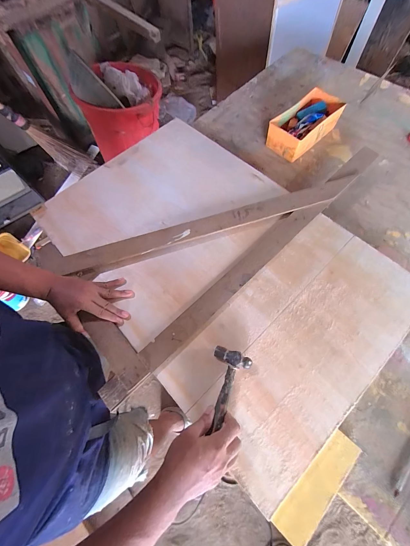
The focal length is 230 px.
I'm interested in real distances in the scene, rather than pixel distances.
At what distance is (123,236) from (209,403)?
46.1 cm

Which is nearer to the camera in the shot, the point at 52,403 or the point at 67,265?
the point at 52,403

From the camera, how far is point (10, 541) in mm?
205

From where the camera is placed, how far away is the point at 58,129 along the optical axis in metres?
2.00

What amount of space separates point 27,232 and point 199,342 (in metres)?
1.74

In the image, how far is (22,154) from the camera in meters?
1.89

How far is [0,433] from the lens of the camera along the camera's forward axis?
21.7 cm

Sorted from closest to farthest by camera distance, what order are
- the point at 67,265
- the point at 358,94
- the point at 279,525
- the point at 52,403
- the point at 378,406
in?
the point at 52,403, the point at 279,525, the point at 378,406, the point at 67,265, the point at 358,94

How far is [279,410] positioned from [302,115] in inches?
34.09

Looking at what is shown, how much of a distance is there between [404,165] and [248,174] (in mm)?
514

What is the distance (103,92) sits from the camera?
49.73 inches

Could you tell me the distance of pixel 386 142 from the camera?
78.6cm

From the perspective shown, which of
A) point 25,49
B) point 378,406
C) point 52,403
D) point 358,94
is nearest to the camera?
point 52,403

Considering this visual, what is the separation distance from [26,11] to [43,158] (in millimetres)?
873

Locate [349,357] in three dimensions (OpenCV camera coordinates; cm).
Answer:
(30.0, 17.6, 48.2)

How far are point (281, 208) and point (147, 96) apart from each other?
4.310ft

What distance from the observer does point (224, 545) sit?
1.04m

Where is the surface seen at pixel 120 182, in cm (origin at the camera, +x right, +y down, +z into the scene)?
(-27.5, -29.3, 74.8)

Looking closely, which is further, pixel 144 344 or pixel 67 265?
pixel 67 265

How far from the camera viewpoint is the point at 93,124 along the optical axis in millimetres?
1389

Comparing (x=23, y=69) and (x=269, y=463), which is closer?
(x=269, y=463)

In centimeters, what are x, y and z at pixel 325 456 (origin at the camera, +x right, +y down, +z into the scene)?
(22.8, 35.0, 44.1)

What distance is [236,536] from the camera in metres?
1.05
